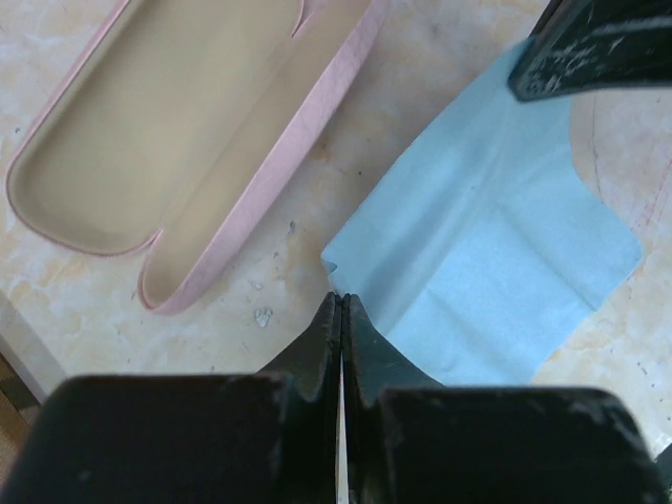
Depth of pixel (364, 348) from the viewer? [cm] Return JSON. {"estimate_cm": 9.5}
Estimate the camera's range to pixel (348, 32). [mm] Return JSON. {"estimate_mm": 148}
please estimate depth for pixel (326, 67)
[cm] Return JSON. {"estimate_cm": 14.6}
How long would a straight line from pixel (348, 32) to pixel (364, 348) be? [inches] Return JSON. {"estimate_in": 4.5}
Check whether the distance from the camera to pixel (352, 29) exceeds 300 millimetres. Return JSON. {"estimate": false}
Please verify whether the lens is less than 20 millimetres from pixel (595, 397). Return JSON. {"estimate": false}
